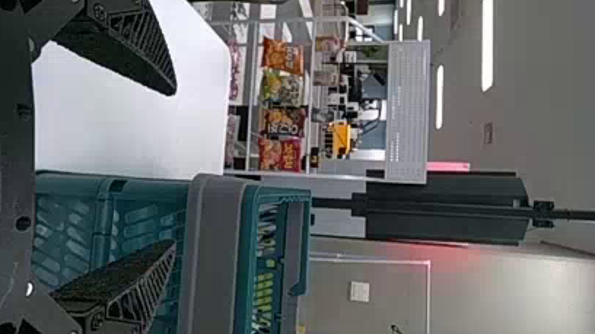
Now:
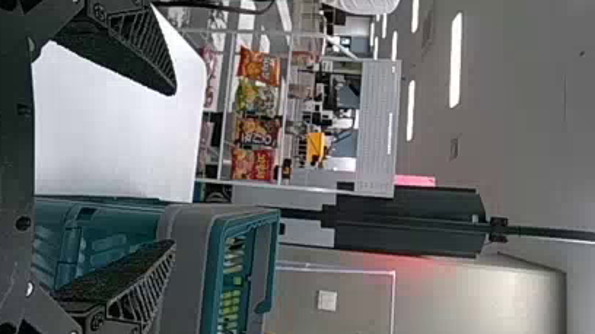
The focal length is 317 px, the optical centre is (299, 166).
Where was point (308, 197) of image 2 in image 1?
[337, 185]
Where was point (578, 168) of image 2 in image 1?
out of view
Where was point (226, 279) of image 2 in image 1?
[259, 260]
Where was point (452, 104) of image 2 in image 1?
[485, 87]
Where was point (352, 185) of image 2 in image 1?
[382, 173]
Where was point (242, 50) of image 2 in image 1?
[265, 40]
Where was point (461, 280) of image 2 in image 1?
[503, 269]
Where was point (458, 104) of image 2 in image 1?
[492, 87]
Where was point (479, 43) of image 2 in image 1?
[513, 20]
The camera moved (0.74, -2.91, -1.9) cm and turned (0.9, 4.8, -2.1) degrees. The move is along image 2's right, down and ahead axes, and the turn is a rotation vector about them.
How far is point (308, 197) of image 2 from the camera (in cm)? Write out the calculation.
In image 1: (337, 185)
Lens distortion: small
Without the rotation = (337, 185) rotated by (-0.9, -4.8, 2.1) degrees = (309, 191)
Disparity in y = 191 - 197 = -6 px, too small to triangulate
Depth ~ 228.3 cm
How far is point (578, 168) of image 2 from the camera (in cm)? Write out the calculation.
In image 1: out of view, so can't triangulate
Depth ~ 210.0 cm
